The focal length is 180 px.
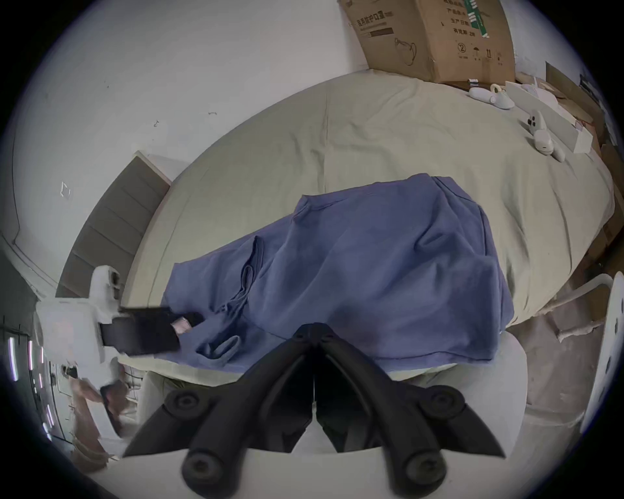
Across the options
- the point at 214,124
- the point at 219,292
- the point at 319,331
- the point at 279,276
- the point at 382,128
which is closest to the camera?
the point at 319,331

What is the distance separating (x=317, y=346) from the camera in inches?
3.26

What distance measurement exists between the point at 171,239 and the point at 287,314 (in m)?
0.478

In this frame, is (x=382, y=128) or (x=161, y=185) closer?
(x=382, y=128)

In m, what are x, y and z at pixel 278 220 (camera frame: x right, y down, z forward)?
(-0.044, -0.039, 0.237)

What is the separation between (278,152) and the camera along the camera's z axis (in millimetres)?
378

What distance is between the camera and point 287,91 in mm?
776

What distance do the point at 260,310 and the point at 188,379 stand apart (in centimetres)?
18.2

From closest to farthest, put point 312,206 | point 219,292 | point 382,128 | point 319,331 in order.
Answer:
1. point 319,331
2. point 312,206
3. point 219,292
4. point 382,128

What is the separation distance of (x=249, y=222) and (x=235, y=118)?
983 mm

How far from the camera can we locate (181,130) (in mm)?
800

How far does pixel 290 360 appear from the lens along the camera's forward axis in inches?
2.78

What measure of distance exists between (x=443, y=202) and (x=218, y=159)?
0.734 m

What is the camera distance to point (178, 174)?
1.031 m

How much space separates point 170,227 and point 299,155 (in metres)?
0.483

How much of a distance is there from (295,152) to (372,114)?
19.4 centimetres

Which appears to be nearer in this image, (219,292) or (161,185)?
(219,292)

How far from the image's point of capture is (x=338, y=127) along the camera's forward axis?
33.3 cm

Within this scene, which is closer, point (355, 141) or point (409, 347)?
point (409, 347)

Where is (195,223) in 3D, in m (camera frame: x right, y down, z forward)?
(-0.283, -0.063, 0.391)

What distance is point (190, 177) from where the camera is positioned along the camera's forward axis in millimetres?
707

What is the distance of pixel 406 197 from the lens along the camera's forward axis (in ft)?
0.506

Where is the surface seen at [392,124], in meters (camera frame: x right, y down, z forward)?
(0.150, -0.235, 0.273)
